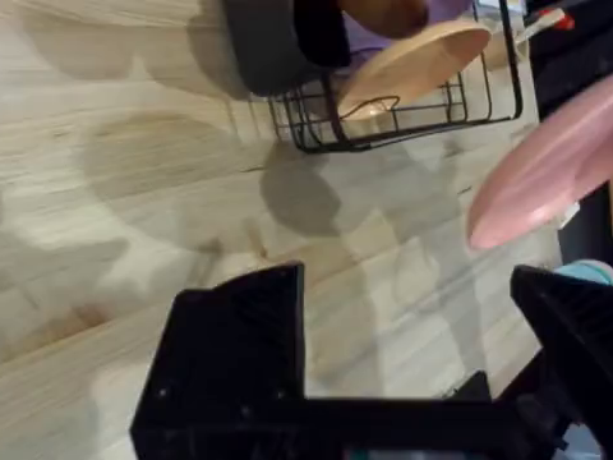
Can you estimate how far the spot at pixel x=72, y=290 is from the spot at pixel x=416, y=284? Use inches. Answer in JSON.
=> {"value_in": 17.4}
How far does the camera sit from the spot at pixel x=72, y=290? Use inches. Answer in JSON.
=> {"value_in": 13.7}
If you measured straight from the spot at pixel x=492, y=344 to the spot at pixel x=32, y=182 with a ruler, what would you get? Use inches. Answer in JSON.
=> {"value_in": 28.0}
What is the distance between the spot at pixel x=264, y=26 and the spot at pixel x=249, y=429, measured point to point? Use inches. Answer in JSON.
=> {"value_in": 13.2}
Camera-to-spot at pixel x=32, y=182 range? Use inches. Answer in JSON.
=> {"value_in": 13.3}
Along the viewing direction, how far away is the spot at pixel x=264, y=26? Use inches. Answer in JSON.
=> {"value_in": 14.6}
